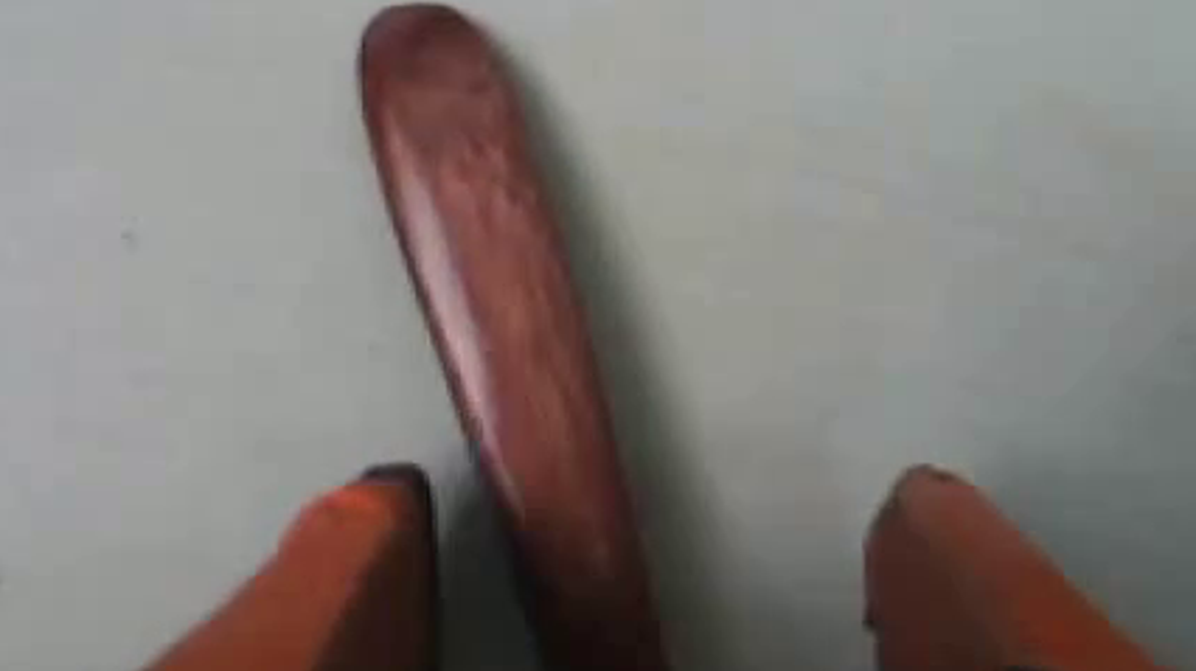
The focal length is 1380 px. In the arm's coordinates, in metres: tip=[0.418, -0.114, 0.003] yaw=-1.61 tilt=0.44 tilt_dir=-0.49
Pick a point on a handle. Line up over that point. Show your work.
Handle: pixel (506, 321)
Where the gripper would land: (667, 559)
Offset right in the image ≈ -0.015 m
Offset up in the image ≈ 0.020 m
Image right, in the arm's axes = (cos(yaw), sin(yaw)) = (cos(-1.61), sin(-1.61)) = (-0.039, -0.999)
Image up, in the arm's axes = (-sin(yaw), cos(yaw)) = (0.999, -0.039)
Move = offset right · image right + offset up · image up = -0.015 · (-0.039, -0.999) + 0.020 · (0.999, -0.039) = (0.021, 0.014) m
Target = tip + move = (0.418, -0.114) + (0.021, 0.014) = (0.439, -0.100) m
Distance to move = √(0.021² + 0.014²) = 0.025 m
Already lined up (within 0.02 m)? 0.025 ≥ 0.02, so no
